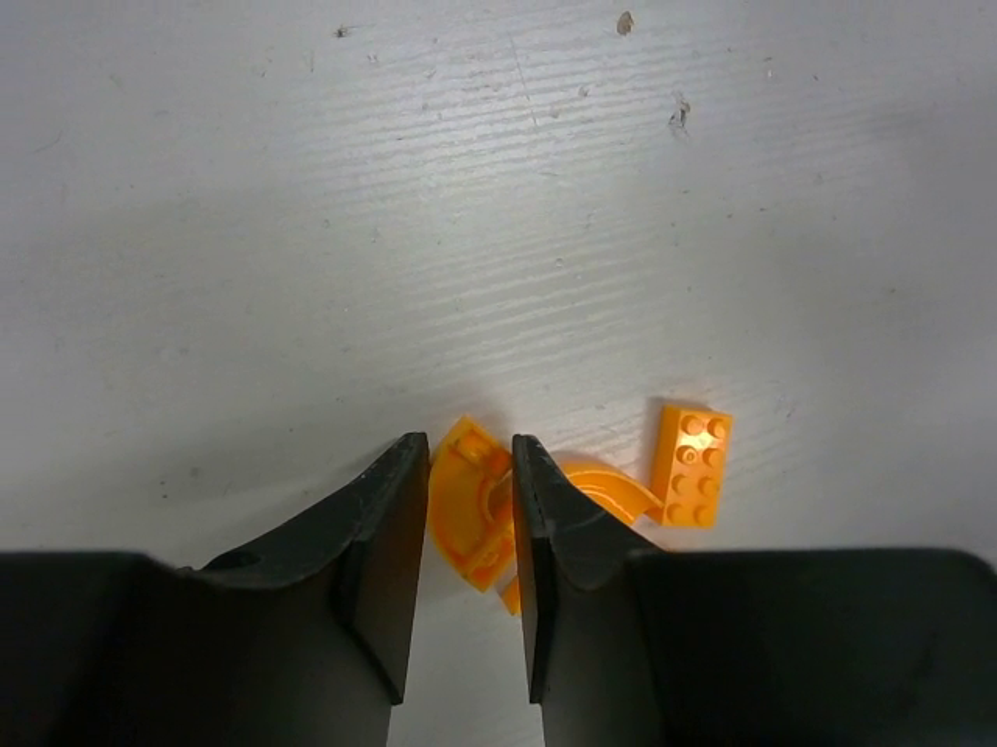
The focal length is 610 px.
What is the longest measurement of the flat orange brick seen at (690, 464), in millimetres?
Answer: Approximately 31 mm.
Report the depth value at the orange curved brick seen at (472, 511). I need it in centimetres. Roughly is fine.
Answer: The depth is 15 cm.
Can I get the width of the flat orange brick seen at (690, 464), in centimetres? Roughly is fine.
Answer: About 2 cm, judging by the image.
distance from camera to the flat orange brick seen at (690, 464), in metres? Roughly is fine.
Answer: Depth: 0.16 m.
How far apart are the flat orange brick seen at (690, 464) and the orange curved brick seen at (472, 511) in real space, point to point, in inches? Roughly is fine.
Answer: Around 2 in, point to point.
